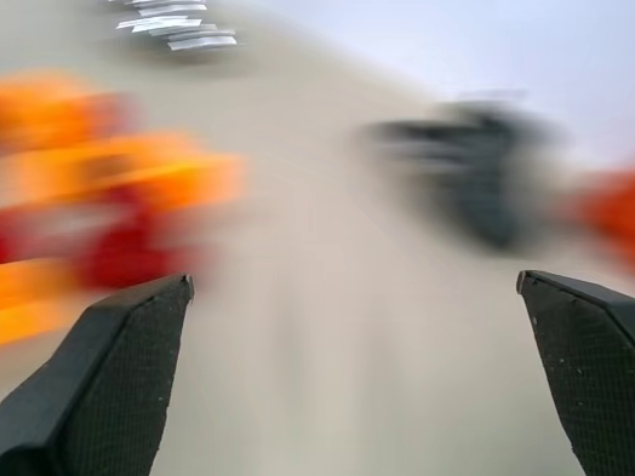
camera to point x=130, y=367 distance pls 7.2 centimeters
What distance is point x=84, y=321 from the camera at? 7.4 centimeters
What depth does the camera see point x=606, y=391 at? 6.9 centimeters
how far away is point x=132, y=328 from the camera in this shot 7.4 centimeters
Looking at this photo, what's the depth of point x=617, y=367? 6.7 centimeters
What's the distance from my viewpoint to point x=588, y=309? 7.5 centimeters
